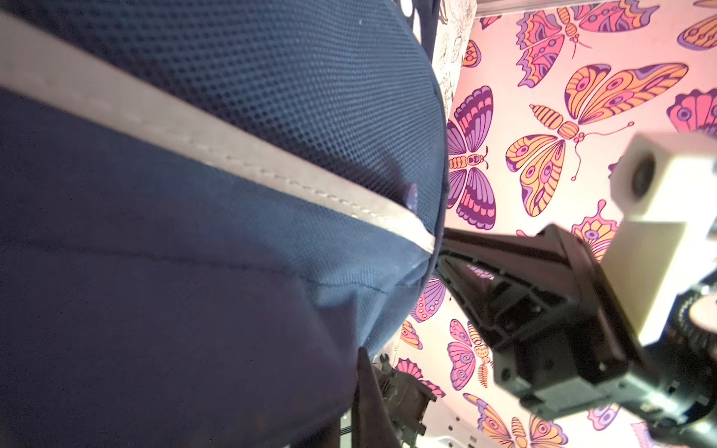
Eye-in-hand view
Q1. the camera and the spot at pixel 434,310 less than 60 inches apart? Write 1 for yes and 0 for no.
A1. 1

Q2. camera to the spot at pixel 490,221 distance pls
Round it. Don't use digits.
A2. Twenty-four inches

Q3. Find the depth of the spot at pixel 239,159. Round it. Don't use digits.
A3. Two inches

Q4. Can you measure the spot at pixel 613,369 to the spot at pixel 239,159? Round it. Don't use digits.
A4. Seven inches

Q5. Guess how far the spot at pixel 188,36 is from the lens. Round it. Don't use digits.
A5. Two inches

